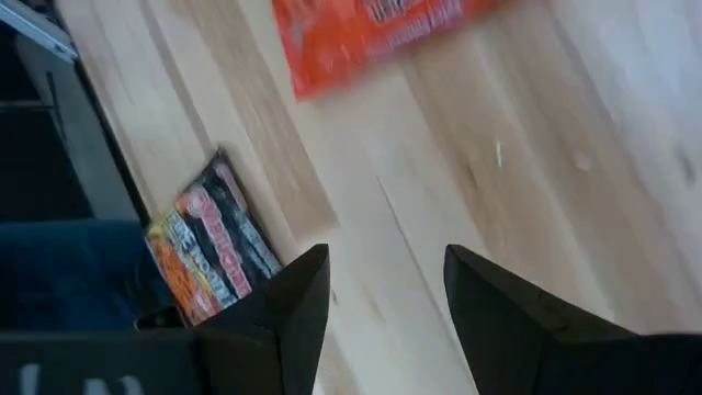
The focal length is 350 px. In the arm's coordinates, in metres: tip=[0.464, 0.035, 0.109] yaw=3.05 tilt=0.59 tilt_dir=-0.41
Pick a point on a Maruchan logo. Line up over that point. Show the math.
Maruchan logo: at (203, 210)
Spot straight below the gripper: (478, 204)
Error right in the image ≈ -0.208 m
Error up in the image ≈ -0.022 m
Image right, in the arm's axes = (cos(yaw), sin(yaw)) = (cos(3.05), sin(3.05)) = (-0.996, 0.091)
Image up, in the arm's axes = (-sin(yaw), cos(yaw)) = (-0.091, -0.996)
Move = error right × image right + error up × image up = -0.208 × (-0.996, 0.091) + (-0.022) × (-0.091, -0.996) = (0.209, 0.003) m
Target = tip + move = (0.464, 0.035) + (0.209, 0.003) = (0.673, 0.038) m
Length of the move = √(0.209² + 0.003²) = 0.209 m
Lined up to begin with (within 0.02 m)? 0.209 ≥ 0.02, so no
